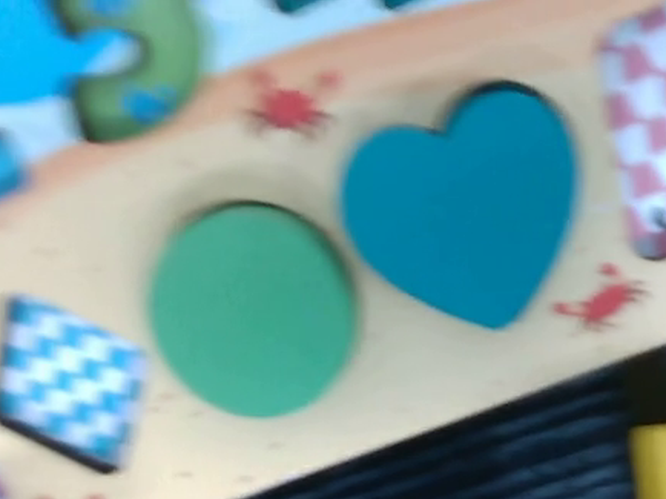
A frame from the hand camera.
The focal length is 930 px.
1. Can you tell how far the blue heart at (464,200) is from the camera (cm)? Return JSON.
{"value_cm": 13.9}
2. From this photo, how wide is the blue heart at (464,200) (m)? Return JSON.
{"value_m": 0.032}
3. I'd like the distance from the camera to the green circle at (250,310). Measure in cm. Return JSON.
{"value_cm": 14.7}
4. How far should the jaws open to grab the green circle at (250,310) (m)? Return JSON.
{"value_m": 0.033}
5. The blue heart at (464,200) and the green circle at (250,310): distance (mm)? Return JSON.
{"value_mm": 38}
